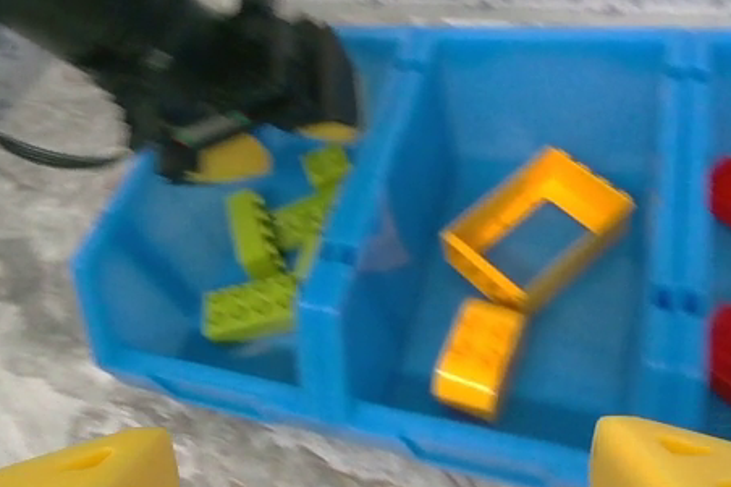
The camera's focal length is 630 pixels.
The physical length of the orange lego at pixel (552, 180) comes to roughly 10.4 centimetres.
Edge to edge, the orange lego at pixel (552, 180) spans 7.2 centimetres.
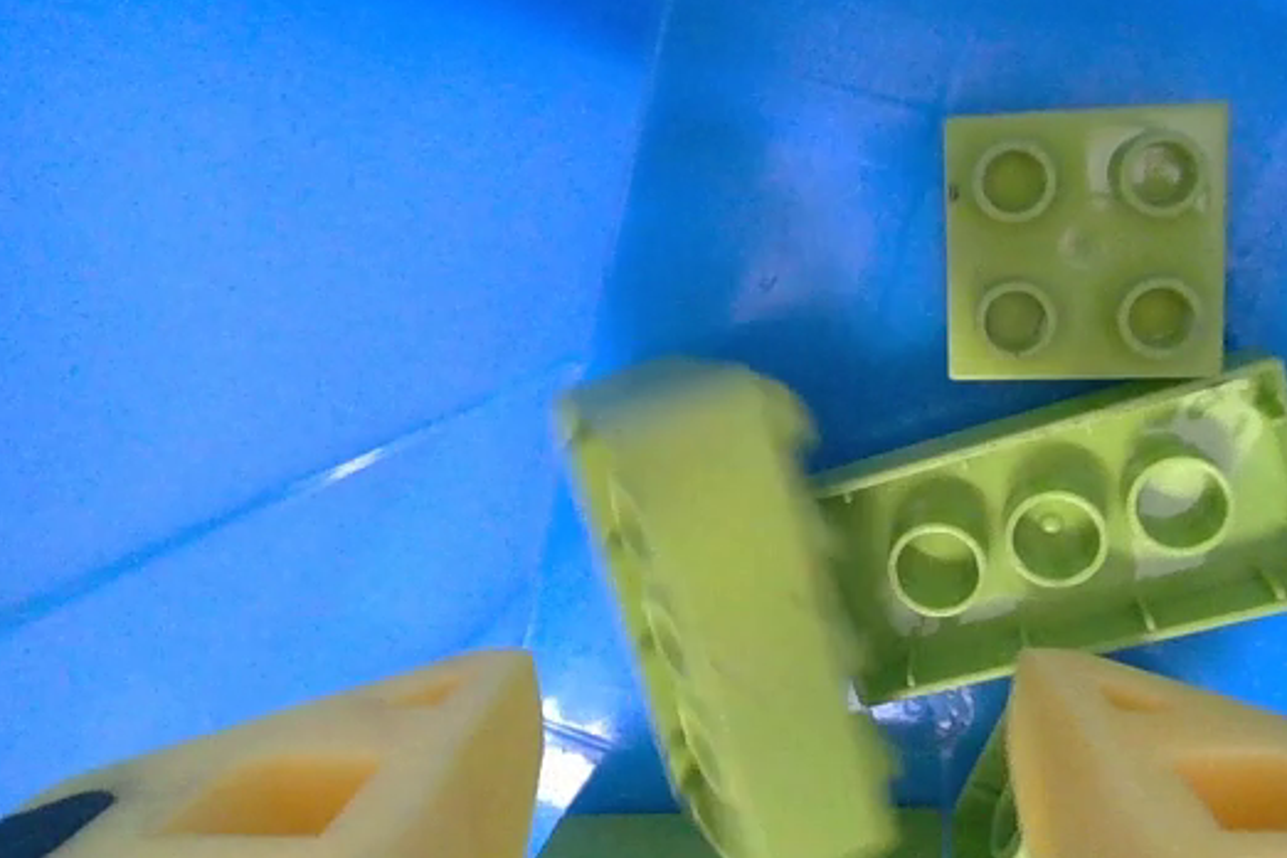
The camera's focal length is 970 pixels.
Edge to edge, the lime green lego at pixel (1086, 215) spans 3.1 centimetres.
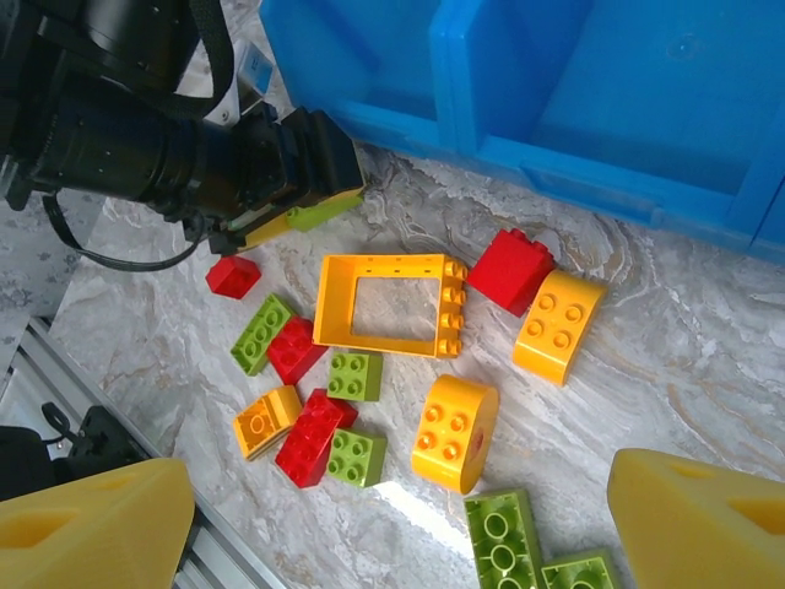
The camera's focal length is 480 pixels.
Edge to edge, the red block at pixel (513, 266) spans 3.7 centimetres.
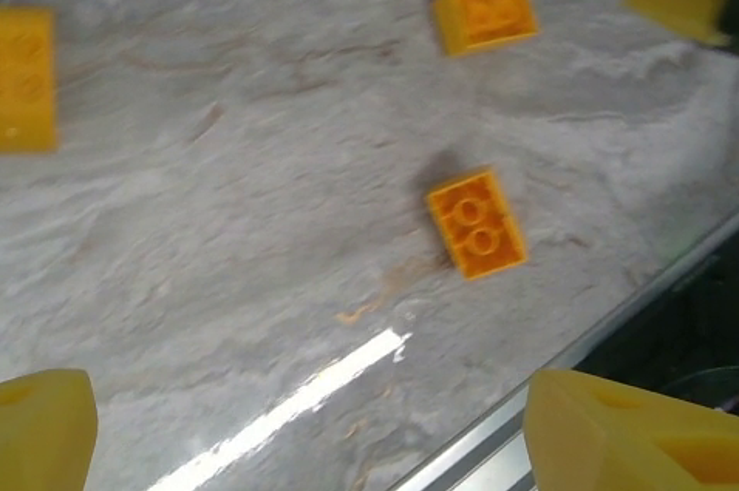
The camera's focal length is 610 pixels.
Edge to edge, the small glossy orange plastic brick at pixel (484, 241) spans 3.4 centimetres.
